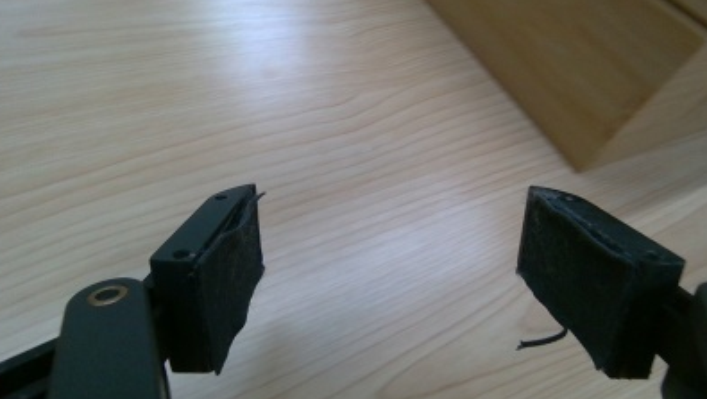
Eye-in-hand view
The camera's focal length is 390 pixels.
> Estimate the real-world distance between point <9, 199> and point <251, 256>.
about 12 cm
> Need to know the nearer one: point <251, 256> or point <149, 237>.
point <251, 256>
> Give me the depth of point <9, 199>.
about 15 cm
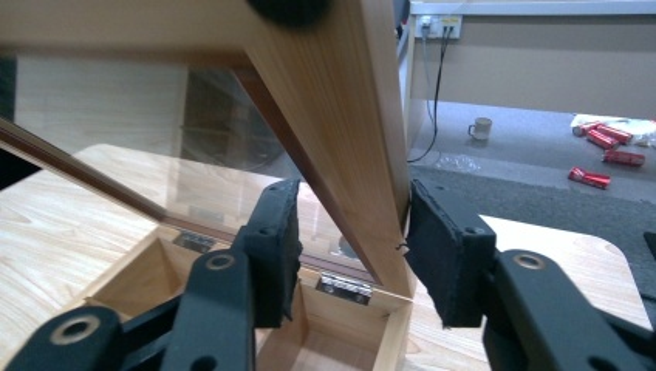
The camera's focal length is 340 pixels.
> Estimate the real-world distance between point <587, 127> and point <638, 215>.
about 66 cm
> Need to know the nearer one: point <413, 105> or point <548, 34>.
point <548, 34>
> Give me the depth of point <463, 234>.
about 7 cm
